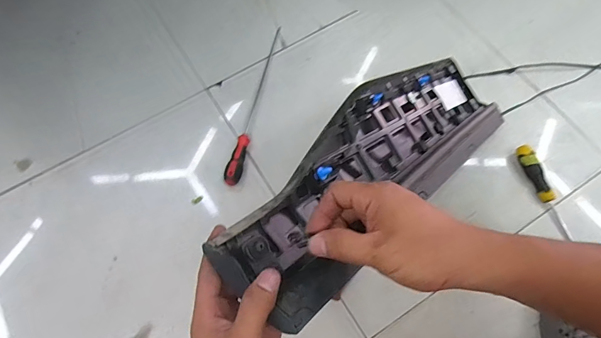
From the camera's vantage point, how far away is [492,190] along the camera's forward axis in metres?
0.738

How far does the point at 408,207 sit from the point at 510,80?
72.8 cm

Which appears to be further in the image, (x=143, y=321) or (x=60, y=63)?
(x=60, y=63)

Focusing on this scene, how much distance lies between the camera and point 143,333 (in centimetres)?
65.3

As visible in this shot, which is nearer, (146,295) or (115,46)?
(146,295)

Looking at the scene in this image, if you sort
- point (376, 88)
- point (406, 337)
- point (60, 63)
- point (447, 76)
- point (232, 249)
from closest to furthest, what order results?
1. point (232, 249)
2. point (376, 88)
3. point (406, 337)
4. point (447, 76)
5. point (60, 63)

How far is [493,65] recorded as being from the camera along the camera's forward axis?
0.864 m

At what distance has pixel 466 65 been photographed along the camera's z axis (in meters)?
0.885

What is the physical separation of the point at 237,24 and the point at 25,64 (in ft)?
1.653

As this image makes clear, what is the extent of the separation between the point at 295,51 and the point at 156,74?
13.01 inches

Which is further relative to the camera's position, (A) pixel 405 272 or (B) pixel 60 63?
(B) pixel 60 63

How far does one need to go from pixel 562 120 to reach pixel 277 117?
604 mm

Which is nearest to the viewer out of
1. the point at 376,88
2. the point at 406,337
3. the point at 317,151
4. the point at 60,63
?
the point at 317,151

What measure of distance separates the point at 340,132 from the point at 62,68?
29.87 inches

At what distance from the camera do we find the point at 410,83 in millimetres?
633

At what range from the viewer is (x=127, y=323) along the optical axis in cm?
67.1

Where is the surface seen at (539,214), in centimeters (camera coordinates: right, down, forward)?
(46.0, 8.8, 72.6)

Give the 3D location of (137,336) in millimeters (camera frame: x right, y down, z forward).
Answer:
(-280, 288, 650)

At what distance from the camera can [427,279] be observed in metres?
0.252

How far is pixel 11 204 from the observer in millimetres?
737

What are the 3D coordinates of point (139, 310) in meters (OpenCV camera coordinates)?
(-0.293, 0.256, 0.686)

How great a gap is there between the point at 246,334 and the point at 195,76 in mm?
715

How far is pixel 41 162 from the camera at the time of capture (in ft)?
2.590
